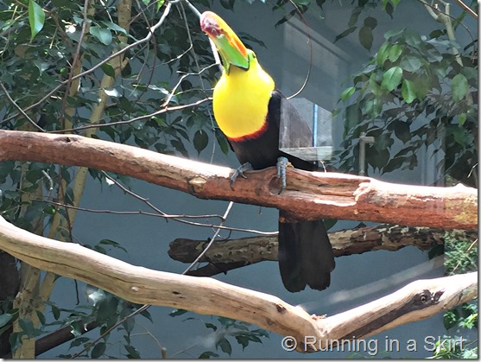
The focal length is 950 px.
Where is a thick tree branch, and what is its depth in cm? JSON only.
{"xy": [339, 243], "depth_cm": 153.3}
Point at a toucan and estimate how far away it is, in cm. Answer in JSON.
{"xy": [260, 149], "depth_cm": 148.5}
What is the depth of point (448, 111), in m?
1.534
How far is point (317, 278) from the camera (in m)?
1.519
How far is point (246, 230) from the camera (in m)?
1.560
